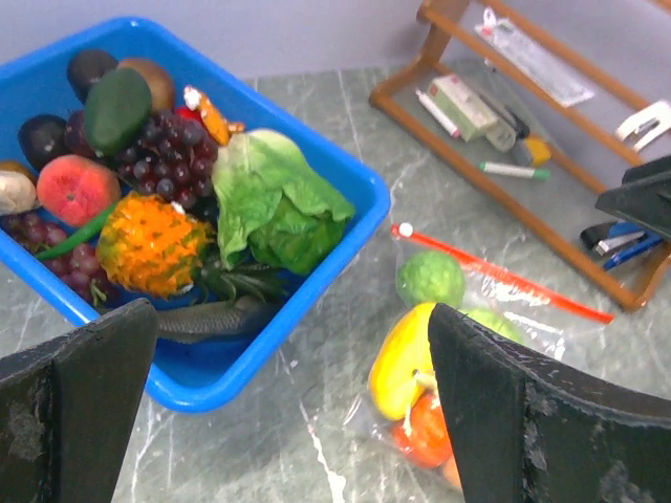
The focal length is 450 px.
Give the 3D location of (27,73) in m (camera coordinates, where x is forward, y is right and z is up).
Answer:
(0.442, -0.315, 0.182)

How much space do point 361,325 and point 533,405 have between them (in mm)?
455

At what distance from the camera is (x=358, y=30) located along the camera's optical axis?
0.72 m

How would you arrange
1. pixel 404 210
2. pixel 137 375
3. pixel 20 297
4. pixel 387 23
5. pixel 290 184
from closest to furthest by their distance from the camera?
pixel 137 375 < pixel 290 184 < pixel 20 297 < pixel 404 210 < pixel 387 23

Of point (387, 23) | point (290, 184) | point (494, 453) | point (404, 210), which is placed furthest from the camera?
point (387, 23)

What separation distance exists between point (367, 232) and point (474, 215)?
28.7 centimetres

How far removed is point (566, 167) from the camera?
0.76m

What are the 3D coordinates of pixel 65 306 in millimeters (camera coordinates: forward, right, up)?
(330, -205, -42)

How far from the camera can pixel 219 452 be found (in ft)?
1.38

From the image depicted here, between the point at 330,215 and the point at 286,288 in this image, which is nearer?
the point at 330,215

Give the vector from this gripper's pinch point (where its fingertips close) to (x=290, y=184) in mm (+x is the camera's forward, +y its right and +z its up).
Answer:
(255, -25, 78)

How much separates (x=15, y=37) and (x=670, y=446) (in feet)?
2.22

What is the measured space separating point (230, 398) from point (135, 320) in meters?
0.23

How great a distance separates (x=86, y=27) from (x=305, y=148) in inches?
12.42

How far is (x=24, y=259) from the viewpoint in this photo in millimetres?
339

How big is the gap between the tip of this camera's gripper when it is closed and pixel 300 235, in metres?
0.31

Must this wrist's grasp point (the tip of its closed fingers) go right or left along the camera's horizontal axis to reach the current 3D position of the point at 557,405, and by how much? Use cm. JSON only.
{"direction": "right", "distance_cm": 5.0}

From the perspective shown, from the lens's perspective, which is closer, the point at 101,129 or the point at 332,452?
the point at 101,129

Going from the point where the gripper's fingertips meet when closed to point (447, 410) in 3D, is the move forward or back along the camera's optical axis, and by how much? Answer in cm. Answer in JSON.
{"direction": "back", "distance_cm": 2.1}

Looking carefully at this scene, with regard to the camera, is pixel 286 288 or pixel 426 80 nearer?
pixel 286 288

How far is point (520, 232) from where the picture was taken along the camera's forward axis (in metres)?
0.68

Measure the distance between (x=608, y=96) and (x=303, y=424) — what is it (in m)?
0.60

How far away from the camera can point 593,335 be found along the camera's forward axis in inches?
24.13

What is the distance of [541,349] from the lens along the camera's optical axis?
0.58 metres

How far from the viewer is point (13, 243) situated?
34.5 centimetres

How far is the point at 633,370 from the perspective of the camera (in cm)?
60.0

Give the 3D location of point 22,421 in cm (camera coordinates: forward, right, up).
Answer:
(7.6, -5.5, -3.0)
